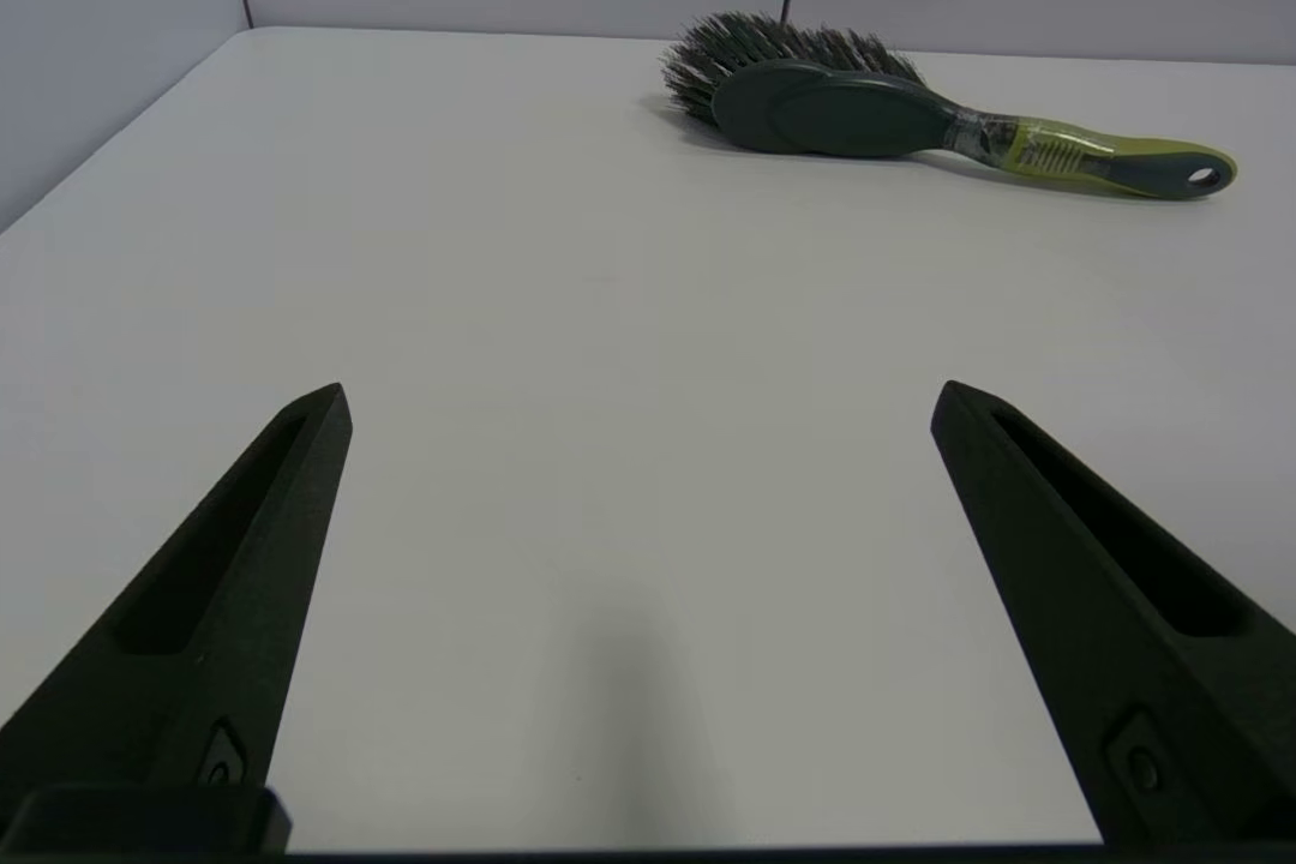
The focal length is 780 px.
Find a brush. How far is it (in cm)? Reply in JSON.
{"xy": [803, 91], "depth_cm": 40.7}
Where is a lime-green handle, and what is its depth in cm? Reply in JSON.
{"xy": [1150, 166], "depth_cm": 39.2}
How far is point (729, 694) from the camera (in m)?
0.194
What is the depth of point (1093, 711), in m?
0.083
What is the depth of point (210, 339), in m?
0.299
